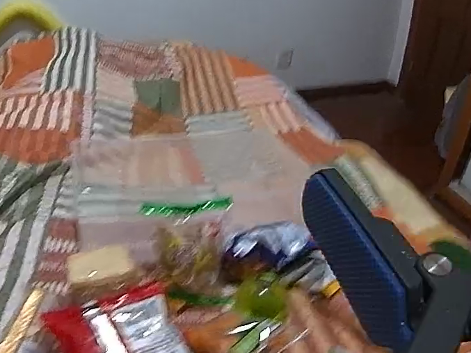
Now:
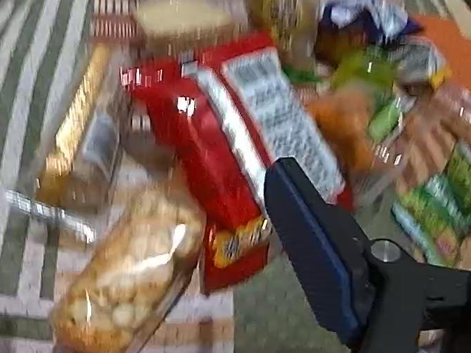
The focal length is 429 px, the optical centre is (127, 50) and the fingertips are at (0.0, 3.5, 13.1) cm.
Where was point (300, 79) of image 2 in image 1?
[207, 302]
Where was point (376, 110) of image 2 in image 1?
[241, 335]
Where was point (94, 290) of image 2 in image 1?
out of view
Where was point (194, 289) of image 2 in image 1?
out of view
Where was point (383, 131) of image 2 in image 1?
[246, 351]
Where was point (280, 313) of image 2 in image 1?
out of view
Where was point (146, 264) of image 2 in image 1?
out of view
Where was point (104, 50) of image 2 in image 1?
[39, 291]
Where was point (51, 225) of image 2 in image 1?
out of view
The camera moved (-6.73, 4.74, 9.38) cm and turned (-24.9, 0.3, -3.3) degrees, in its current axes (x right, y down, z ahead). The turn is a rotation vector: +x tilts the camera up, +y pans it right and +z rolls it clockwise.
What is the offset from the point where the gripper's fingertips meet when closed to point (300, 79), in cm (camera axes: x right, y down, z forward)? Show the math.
Match in image 1: (207, 302)
Lens distortion: noticeable, but triangulation still works here
Corrected for the turn = (207, 302) rotated by (24.9, -0.3, 3.3) degrees = (186, 95)
Disparity in x = 186 - 300 = -114 px
Pixels from centre = 186 - 127 = 59 px
Depth = (focal length * move right - pixels from centre * move ahead) / disparity = (429 * (-6.73) - 59 * 9.38) / (-114) = (-2887.17 - 553.42) / (-114) = -3440.59 / (-114) = 30.2 cm
Right of the camera: about 13.0 cm
Down from the camera: about 2.2 cm
From the fingertips = (right, down, depth) - fingertips = (13.0, 2.2, 30.2) - (0.0, 3.5, 13.1) = (13.0, -1.3, 17.1) cm
Between the fingers? no
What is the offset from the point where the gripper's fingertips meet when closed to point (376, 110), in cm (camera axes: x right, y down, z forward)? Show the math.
Match in image 1: (241, 335)
Lens distortion: too large to triangulate
Estimated depth: about 20.3 cm
Right of the camera: about 13.5 cm
Down from the camera: about 3.3 cm
From the fingertips = (right, down, depth) - fingertips = (13.5, 3.3, 20.3) - (0.0, 3.5, 13.1) = (13.5, -0.2, 7.2) cm
Between the fingers? no
